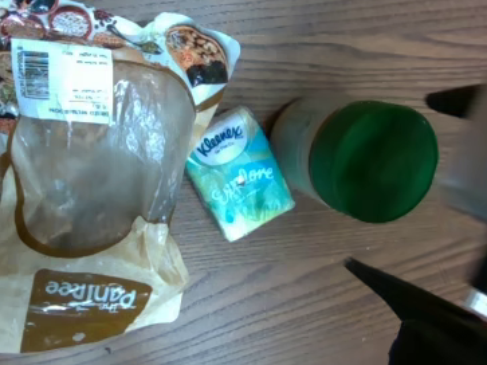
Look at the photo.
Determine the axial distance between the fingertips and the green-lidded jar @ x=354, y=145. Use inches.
Approx. 5.6 inches.
